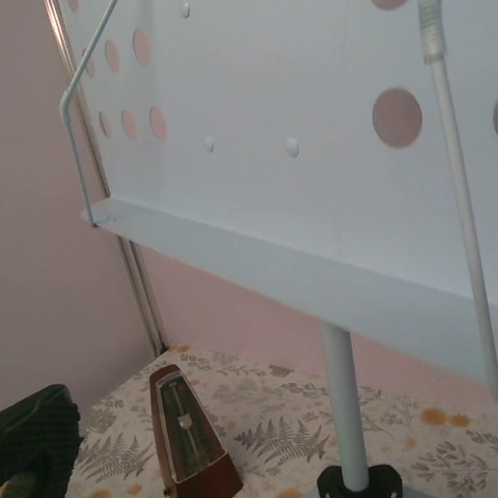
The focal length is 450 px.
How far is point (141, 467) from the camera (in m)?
0.702
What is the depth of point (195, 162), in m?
0.249
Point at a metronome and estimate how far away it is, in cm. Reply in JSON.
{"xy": [187, 431], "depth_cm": 58.6}
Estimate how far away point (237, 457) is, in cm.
69.2
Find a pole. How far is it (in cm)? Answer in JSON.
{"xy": [338, 399], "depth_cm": 28.8}
